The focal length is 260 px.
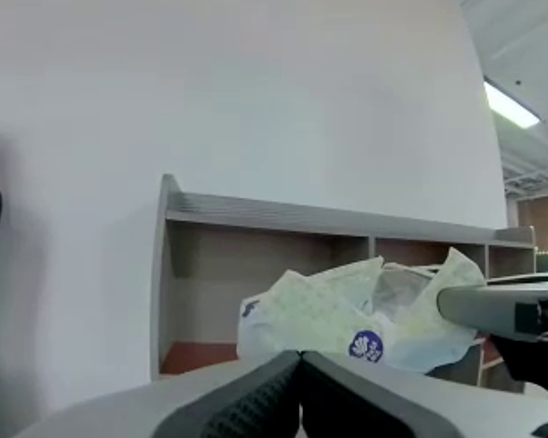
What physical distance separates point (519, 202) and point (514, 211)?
9.30 inches

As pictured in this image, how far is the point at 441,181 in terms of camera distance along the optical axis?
2.036 ft

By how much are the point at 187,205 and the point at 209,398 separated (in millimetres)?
409

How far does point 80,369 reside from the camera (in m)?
0.376

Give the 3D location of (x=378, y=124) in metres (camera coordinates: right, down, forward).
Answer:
(0.252, -0.235, 0.593)

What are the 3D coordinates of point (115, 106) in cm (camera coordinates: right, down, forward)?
(-30.9, -21.7, 45.4)

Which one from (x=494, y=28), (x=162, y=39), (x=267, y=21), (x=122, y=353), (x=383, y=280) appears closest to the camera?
(x=383, y=280)

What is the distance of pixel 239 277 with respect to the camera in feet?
1.540

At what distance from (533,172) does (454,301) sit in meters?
5.164

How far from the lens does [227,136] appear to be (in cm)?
49.9

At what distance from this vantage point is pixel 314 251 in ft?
1.670

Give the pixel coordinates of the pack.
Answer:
(348, 318)

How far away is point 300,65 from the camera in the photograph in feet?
1.846

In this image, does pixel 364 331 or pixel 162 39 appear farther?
pixel 162 39

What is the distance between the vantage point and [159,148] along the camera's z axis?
46.5 centimetres

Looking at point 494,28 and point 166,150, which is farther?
point 494,28

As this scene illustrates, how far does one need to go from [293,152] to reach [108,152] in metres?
0.355

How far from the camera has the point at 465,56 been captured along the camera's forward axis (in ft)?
2.492

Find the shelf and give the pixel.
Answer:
(260, 216)
